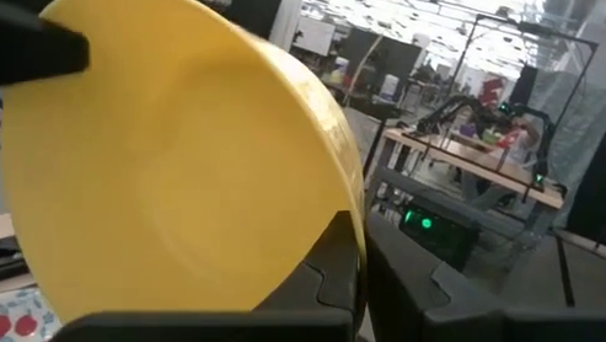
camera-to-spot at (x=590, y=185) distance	4.09 m
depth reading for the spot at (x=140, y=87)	0.14 m
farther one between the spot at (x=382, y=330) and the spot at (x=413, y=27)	The spot at (x=413, y=27)
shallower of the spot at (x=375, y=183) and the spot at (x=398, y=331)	The spot at (x=398, y=331)
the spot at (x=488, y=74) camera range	3.83 m
